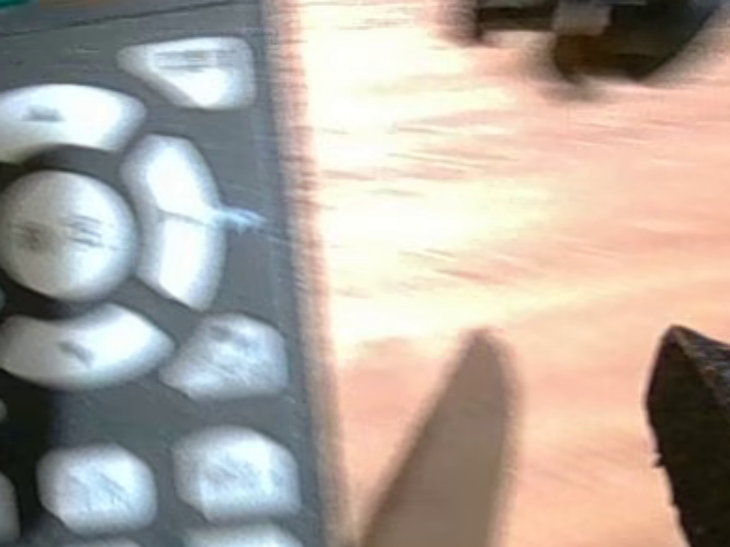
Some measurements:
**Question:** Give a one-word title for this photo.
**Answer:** Closeup

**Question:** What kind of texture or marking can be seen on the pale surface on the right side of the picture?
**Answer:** It has blurry streaks running across it, like wood grain.

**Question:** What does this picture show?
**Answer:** A blurry close view of a dark grey remote control with silvery buttons on a light, wood-like surface, with gripper fingers at the lower right.

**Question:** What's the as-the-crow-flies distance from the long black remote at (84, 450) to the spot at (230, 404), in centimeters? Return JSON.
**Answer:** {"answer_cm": 1.8}

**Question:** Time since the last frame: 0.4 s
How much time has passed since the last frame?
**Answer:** 0.4 seconds

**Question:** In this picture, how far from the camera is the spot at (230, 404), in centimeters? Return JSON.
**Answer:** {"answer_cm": 14.2}

